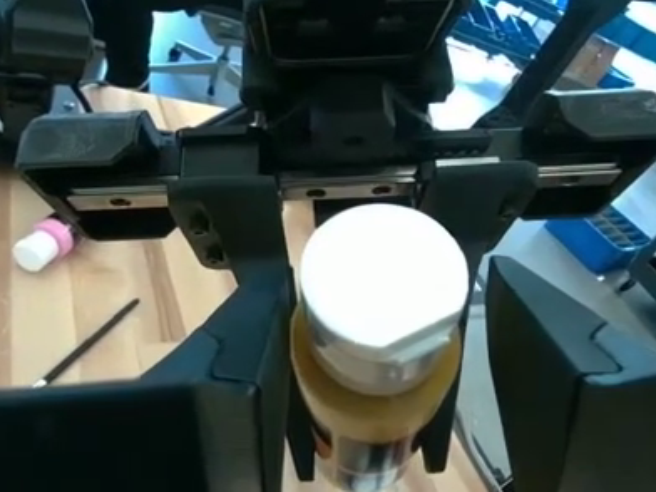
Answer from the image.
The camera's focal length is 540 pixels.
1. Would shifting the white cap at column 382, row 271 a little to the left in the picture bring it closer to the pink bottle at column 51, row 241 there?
Yes.
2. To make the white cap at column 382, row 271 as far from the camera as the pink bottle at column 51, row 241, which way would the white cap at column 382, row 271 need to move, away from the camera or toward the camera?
Away from the camera.
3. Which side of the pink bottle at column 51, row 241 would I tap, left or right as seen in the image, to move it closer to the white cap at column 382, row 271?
Left.
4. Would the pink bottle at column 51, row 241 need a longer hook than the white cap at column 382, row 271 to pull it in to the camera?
Yes.
